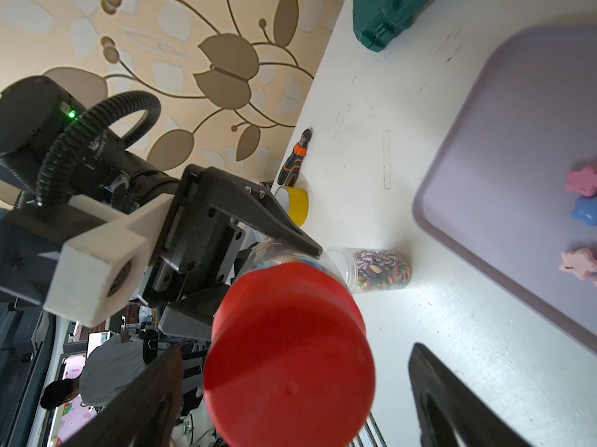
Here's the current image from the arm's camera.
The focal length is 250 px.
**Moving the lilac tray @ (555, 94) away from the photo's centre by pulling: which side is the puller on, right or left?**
right

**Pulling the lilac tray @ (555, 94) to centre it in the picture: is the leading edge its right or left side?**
left

